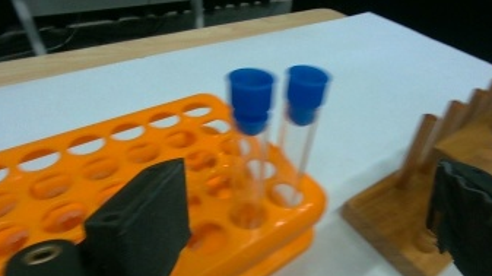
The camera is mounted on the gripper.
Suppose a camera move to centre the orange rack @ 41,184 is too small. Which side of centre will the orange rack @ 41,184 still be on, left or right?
left
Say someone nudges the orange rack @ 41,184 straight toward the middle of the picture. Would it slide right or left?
right
